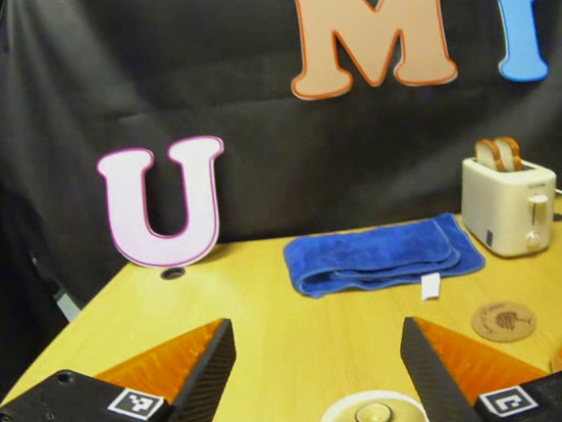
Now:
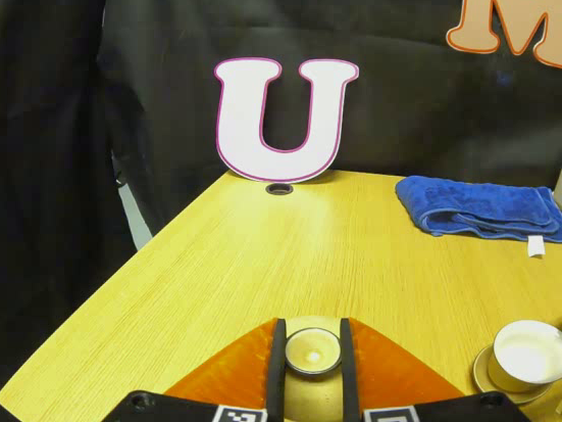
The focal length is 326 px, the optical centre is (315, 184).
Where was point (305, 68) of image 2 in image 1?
[173, 151]
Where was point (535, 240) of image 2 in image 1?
[431, 280]
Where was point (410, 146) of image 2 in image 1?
[297, 204]
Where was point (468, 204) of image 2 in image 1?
[350, 258]
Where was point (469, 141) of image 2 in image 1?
[351, 187]
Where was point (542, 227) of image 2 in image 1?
[438, 263]
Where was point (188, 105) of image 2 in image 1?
[80, 204]
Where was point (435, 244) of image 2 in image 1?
[314, 308]
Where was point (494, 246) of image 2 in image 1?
[381, 297]
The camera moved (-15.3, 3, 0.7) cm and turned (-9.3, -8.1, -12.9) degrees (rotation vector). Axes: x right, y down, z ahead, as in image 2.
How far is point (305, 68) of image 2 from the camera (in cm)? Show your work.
Same point in image 1: (173, 151)
Lens distortion: too large to triangulate
Estimated depth ~ 63.5 cm
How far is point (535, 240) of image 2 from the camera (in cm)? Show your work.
Same point in image 1: (431, 280)
Lens distortion: too large to triangulate
Estimated depth ~ 45.1 cm
